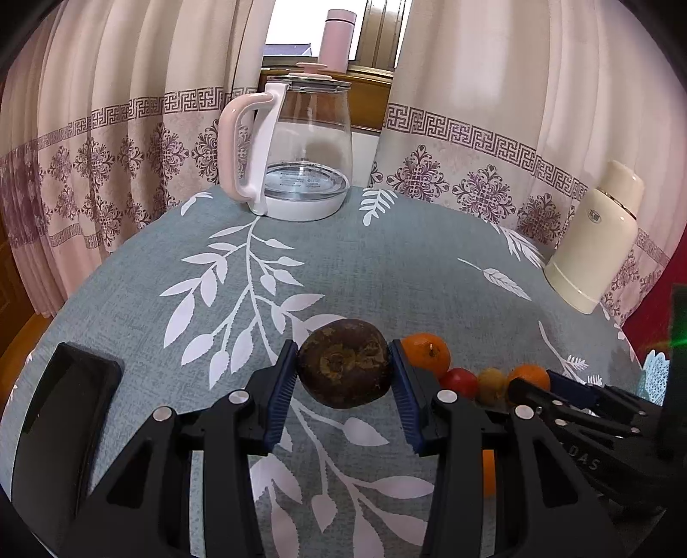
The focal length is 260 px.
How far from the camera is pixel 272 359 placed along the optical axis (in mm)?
172

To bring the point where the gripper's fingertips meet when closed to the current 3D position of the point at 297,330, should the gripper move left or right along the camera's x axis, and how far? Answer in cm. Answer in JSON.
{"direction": "left", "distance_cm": 3.3}

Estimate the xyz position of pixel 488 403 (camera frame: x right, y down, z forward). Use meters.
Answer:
(0.112, 0.092, 0.162)

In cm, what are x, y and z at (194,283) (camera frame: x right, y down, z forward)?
(-12.7, 0.2, 20.6)

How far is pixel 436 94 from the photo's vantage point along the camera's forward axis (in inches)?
14.68

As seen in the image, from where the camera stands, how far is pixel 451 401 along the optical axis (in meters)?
0.071

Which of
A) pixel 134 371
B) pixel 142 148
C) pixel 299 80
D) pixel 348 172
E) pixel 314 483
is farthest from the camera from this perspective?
pixel 142 148

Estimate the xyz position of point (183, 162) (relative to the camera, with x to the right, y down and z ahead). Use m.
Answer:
(-0.340, -0.256, 0.454)

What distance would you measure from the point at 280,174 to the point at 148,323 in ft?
0.811

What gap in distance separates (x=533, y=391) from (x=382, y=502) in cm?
11.6

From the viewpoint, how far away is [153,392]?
0.418ft

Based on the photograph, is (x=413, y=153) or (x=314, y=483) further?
(x=413, y=153)

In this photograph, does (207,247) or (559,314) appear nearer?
(207,247)

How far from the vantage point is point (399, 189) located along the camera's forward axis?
0.478 meters

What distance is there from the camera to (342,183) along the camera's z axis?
36.9cm

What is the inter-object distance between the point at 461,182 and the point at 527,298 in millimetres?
302

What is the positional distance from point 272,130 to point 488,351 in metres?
0.321

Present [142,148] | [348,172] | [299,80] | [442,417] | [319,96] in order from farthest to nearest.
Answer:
[142,148] > [348,172] > [319,96] > [299,80] > [442,417]

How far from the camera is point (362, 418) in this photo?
0.490ft

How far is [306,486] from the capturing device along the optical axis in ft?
0.361

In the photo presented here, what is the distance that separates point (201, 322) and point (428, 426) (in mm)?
173

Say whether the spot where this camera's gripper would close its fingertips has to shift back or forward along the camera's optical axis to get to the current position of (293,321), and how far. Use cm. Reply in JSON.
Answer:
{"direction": "forward", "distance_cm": 7.0}

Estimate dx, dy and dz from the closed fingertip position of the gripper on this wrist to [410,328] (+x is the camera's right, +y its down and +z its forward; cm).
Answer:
(5.9, 0.5, 8.5)

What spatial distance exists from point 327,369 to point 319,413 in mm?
64

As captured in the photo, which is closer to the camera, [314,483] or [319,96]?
[314,483]

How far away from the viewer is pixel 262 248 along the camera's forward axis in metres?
0.267

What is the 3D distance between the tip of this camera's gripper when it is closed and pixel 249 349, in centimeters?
7.8
